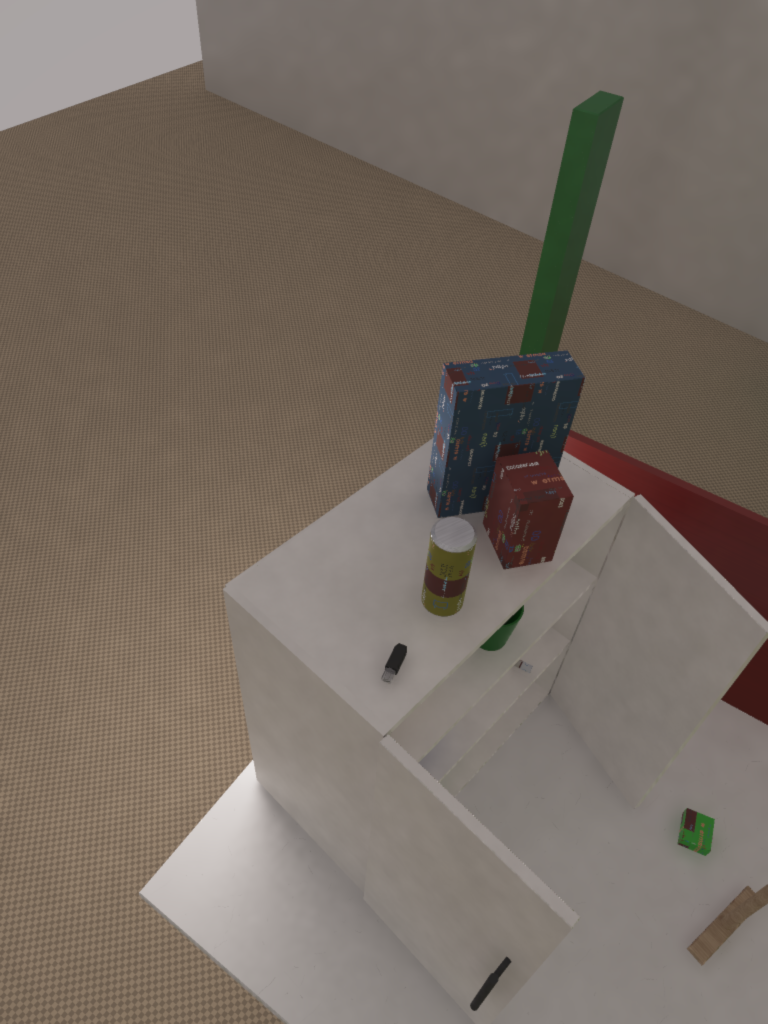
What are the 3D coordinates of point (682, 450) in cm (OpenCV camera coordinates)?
(118.4, -24.4, 302.5)

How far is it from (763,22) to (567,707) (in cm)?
289.1

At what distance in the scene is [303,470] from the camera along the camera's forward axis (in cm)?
284.3

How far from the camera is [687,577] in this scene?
3.461 ft

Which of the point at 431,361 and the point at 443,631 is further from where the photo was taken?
the point at 431,361

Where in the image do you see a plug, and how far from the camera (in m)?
[394,662], 0.884 m

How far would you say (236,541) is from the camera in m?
2.597

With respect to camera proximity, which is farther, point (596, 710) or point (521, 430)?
point (596, 710)

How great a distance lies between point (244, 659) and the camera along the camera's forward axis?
104.9 cm

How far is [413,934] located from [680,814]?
0.554m

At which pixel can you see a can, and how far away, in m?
[448,565], 0.866 m

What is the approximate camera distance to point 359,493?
1.081 m

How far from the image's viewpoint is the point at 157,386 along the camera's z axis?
10.266 feet

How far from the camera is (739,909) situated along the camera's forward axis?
1.192 m

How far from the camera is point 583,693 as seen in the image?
1409 mm

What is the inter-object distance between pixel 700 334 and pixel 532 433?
3005 millimetres

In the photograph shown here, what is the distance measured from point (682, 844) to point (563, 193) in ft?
6.216

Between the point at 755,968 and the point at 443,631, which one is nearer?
the point at 443,631

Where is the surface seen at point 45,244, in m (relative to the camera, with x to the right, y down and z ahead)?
(-1.702, -1.345, 3.834)
